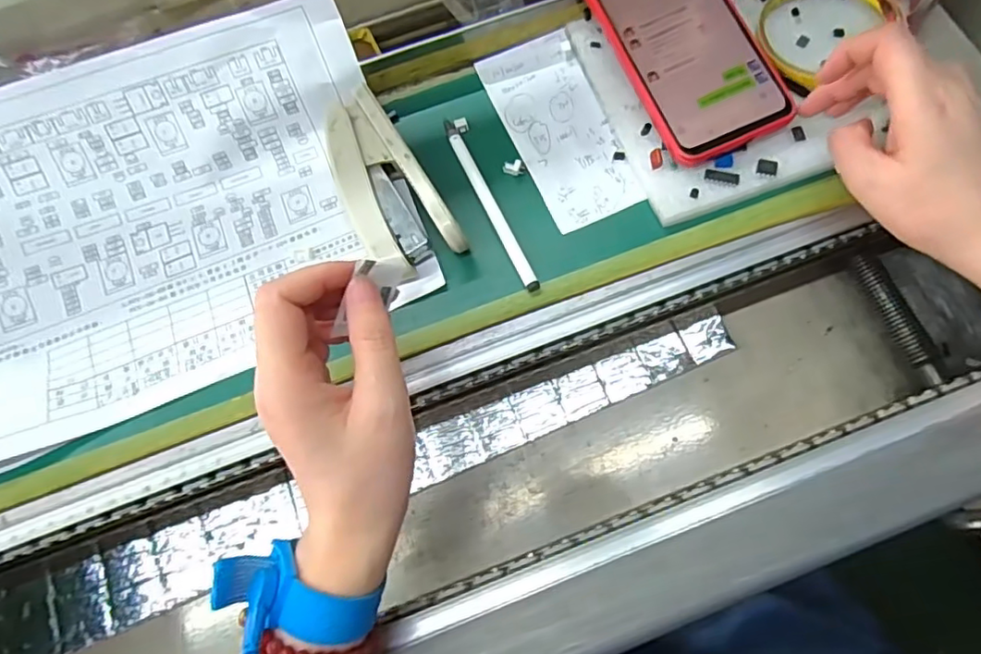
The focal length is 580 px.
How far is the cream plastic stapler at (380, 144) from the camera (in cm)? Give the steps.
Edge pixels: (356, 88), (462, 254)
Real size across the line of sight ≈ 11.4 cm
Apparent size = √((462 - 356)² + (254 - 88)²) = 197 px
Depth = focal length × real size / apparent size = 580 × 11.4 / 197 = 33.6 cm
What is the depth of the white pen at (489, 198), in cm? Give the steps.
Edge pixels: (452, 120), (530, 292)
Real size across the line of sight ≈ 11.2 cm
Apparent size = √((530 - 452)² + (292 - 120)²) = 189 px
Depth = focal length × real size / apparent size = 580 × 11.2 / 189 = 34.4 cm
